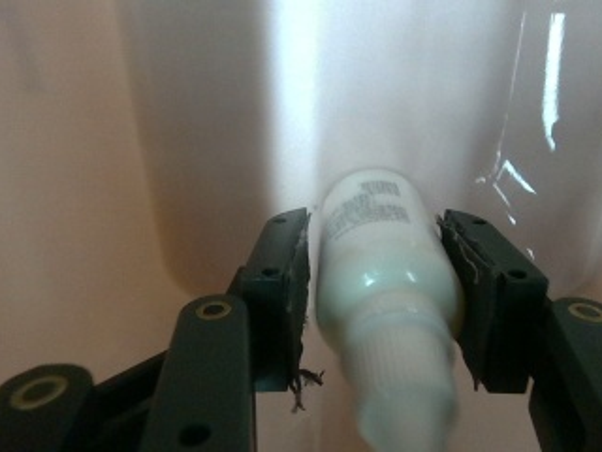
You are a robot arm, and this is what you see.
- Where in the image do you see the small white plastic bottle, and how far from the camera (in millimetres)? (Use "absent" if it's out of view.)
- (382, 274), 72 millimetres
